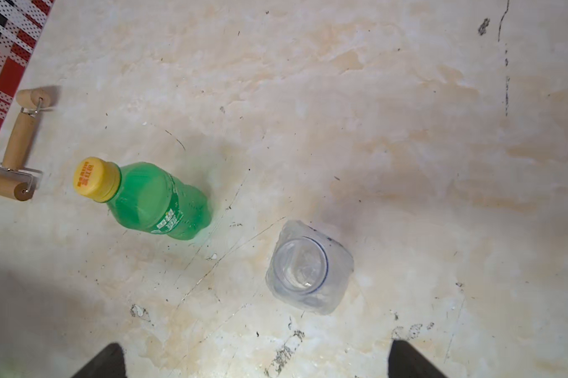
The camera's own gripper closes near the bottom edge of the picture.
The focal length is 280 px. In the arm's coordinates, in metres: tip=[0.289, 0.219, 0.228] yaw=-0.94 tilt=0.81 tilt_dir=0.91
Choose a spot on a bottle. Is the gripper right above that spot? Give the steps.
Bottle: at (152, 203)
Where the gripper would land: (317, 319)
Gap right in the picture ≈ -0.132 m
Gap up in the picture ≈ 0.095 m
Picture right, in the arm's axes = (cos(yaw), sin(yaw)) = (cos(-0.94), sin(-0.94)) = (0.590, -0.808)
Picture up, in the arm's axes = (-sin(yaw), cos(yaw)) = (0.808, 0.590)
Move = gap right · picture right + gap up · picture up = -0.132 · (0.590, -0.808) + 0.095 · (0.808, 0.590) = (-0.001, 0.163) m
Target = tip + move = (0.289, 0.219) + (-0.001, 0.163) = (0.288, 0.382) m
Distance to move = √((-0.001)² + 0.163²) = 0.163 m
Lined up (within 0.02 m)? 0.163 ≥ 0.02, so no
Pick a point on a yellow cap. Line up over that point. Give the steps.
Yellow cap: at (97, 177)
Where the gripper would land: (317, 319)
Gap right in the picture ≈ -0.146 m
Gap up in the picture ≈ 0.100 m
Picture right, in the arm's axes = (cos(yaw), sin(yaw)) = (cos(-0.94), sin(-0.94)) = (0.590, -0.808)
Picture up, in the arm's axes = (-sin(yaw), cos(yaw)) = (0.808, 0.590)
Move = gap right · picture right + gap up · picture up = -0.146 · (0.590, -0.808) + 0.100 · (0.808, 0.590) = (-0.005, 0.177) m
Target = tip + move = (0.289, 0.219) + (-0.005, 0.177) = (0.284, 0.396) m
Distance to move = √((-0.005)² + 0.177²) = 0.177 m
Lined up before the move (within 0.02 m)? 0.177 ≥ 0.02, so no
